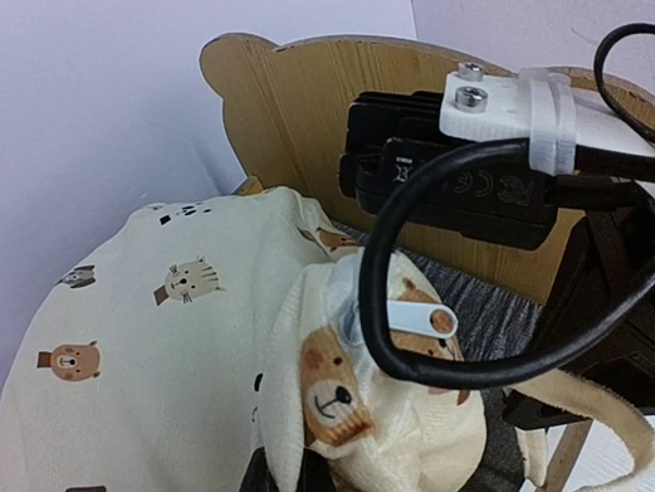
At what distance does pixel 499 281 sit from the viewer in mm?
312

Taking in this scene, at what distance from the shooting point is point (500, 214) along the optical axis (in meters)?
0.089

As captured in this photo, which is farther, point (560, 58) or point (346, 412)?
point (560, 58)

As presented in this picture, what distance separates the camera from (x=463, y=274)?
1.069 ft

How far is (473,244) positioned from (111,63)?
39.7 cm

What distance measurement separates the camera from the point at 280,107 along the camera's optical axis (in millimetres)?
321

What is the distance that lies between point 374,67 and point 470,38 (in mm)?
506

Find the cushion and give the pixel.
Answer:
(143,369)

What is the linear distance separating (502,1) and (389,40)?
465 millimetres

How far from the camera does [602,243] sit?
105 mm

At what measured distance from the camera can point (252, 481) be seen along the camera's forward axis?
7.5 centimetres

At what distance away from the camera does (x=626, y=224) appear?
9.9cm

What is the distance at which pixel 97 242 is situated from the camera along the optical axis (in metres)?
0.468

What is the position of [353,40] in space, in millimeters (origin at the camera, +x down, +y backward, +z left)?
(-120, -232, -17)

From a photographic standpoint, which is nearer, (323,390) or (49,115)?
(323,390)

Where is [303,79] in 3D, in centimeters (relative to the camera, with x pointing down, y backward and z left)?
(-11.6, -28.3, 1.5)

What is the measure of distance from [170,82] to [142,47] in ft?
0.184

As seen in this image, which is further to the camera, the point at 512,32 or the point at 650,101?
the point at 512,32
